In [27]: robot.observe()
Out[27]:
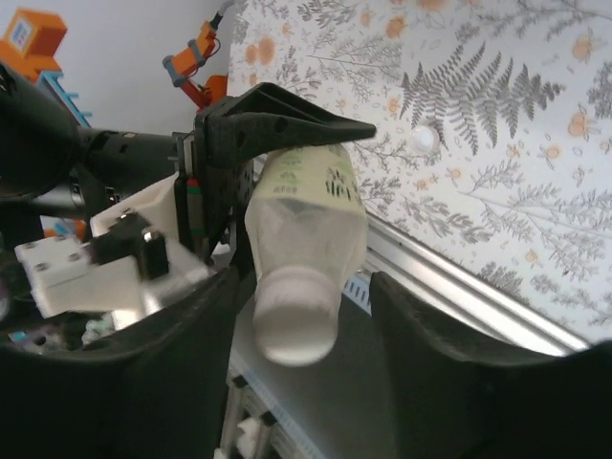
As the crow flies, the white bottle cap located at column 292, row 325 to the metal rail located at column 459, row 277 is 331 millimeters.
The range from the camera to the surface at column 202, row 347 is 96 millimeters.
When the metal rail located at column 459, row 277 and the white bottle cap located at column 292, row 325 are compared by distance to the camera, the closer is the white bottle cap.
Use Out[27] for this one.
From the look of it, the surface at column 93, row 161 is 201 millimeters from the camera.
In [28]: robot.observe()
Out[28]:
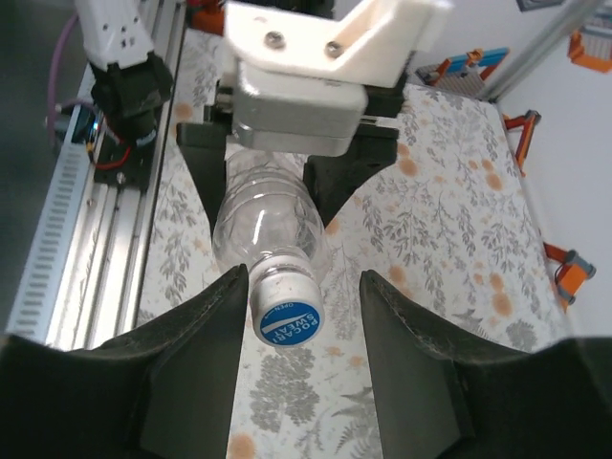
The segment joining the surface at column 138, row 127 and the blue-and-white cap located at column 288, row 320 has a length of 473 millimeters.
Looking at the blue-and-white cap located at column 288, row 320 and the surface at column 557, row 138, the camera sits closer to the blue-and-white cap located at column 288, row 320.
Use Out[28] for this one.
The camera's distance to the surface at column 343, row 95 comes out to 139 millimeters.
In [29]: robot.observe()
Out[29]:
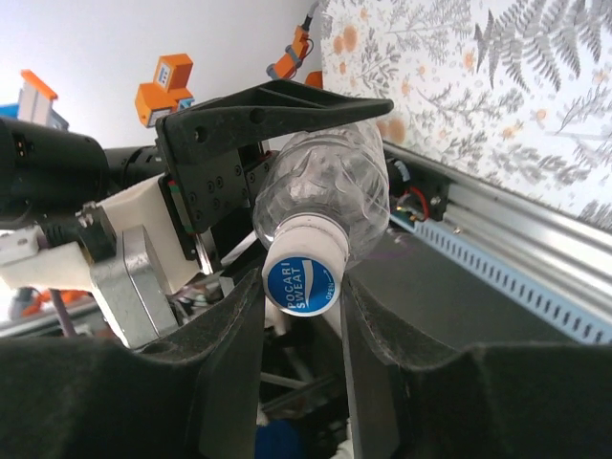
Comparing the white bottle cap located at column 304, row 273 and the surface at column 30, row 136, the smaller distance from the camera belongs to the white bottle cap located at column 304, row 273.
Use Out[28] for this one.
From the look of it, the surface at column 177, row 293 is 491 millimeters from the camera.
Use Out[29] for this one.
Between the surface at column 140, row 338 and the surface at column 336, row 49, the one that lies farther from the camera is the surface at column 336, row 49.
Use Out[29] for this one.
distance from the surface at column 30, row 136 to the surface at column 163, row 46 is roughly 542 millimeters
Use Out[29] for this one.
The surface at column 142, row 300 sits 153 millimeters from the camera.
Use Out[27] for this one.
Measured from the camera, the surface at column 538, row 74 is 318 millimeters away.
